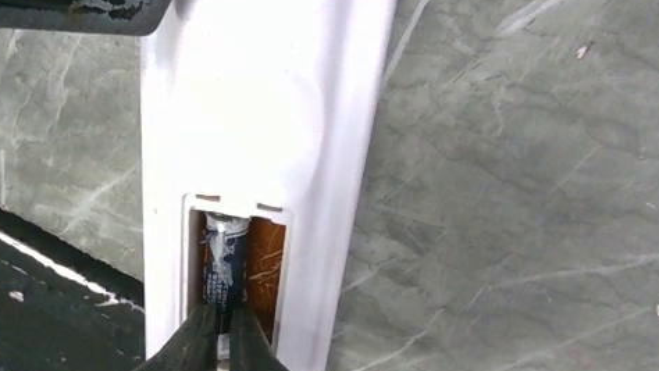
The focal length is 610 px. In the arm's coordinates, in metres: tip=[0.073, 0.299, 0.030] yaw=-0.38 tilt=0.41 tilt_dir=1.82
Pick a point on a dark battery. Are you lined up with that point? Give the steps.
Dark battery: pixel (224, 239)
Spot straight below the gripper: (242, 279)
Gap right in the picture ≈ 0.001 m
Gap up in the picture ≈ 0.023 m
Picture right, in the arm's axes = (cos(yaw), sin(yaw)) = (cos(-0.38), sin(-0.38)) = (0.929, -0.371)
Picture up, in the arm's axes = (-sin(yaw), cos(yaw)) = (0.371, 0.929)
Move = gap right × picture right + gap up × picture up = 0.001 × (0.929, -0.371) + 0.023 × (0.371, 0.929) = (0.009, 0.021) m
New position = tip + move = (0.073, 0.299) + (0.009, 0.021) = (0.082, 0.320) m
Length of the move = √(0.009² + 0.021²) = 0.023 m
Lined up (within 0.02 m)? 0.023 ≥ 0.02, so no
